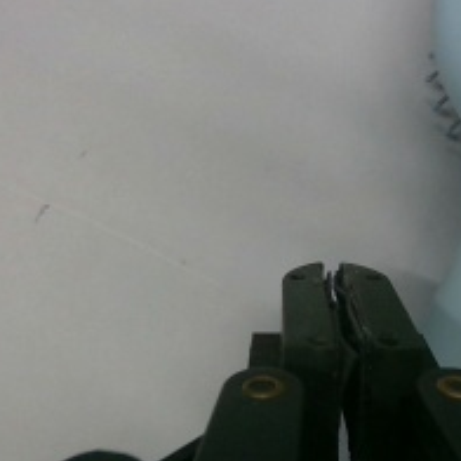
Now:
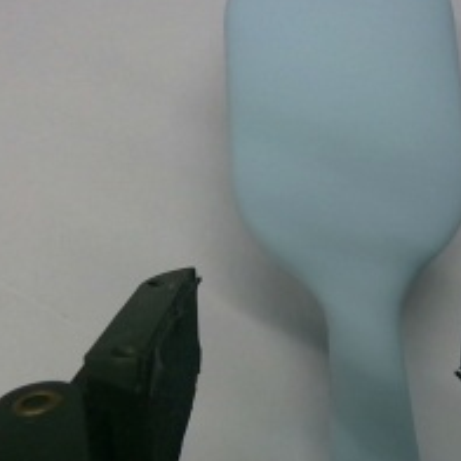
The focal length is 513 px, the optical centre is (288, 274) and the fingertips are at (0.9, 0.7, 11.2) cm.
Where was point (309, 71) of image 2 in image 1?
out of view
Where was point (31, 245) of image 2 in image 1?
[132, 173]
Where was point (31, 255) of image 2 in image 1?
[133, 185]
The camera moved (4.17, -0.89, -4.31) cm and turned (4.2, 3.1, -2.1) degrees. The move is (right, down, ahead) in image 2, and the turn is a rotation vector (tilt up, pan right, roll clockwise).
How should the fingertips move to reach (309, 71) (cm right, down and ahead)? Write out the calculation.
In image 1: out of view, so can't triangulate
Depth ≈ 13.7 cm
Right of the camera = (x − centre x) × depth / focal length = (309 − 288) × 13.7 / 513 = 0.6 cm
Down from the camera = (y − centre y) × depth / focal length = (71 − 274) × 13.7 / 513 = -5.4 cm
Offset = (right, down, depth) − fingertips = (0.6, -5.4, 13.7) − (0.9, 0.7, 11.2) = (-0.3, -6.1, 2.5) cm
Would the fingertips close on that exact spot? no
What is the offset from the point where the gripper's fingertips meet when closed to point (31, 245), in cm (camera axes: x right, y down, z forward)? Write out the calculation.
In image 1: (132, 173)
Lens distortion: small
With the camera's turn undone = (132, 173) rotated by (-4.2, -3.1, 2.1) degrees = (106, 204)
Disparity in x = 106 − 31 = 75 px
Pixels from centre = 106 − 288 = -182 px
Depth = (focal length × move right − pixels from centre × move ahead) / disparity = (513 × 4.17 − (-182) × (-4.31)) / 75 = (2139.21 − 784.42) / 75 = 1354.79 / 75 = 18.1 cm
Right of the camera = (x − centre x) × depth / focal length = (31 − 288) × 18.1 / 513 = -9.1 cm
Down from the camera = (y − centre y) × depth / focal length = (245 − 274) × 18.1 / 513 = -1.0 cm
Offset = (right, down, depth) − fingertips = (-9.1, -1.0, 18.1) − (0.9, 0.7, 11.2) = (-10.0, -1.7, 6.9) cm
Would the fingertips close on that exact spot? no
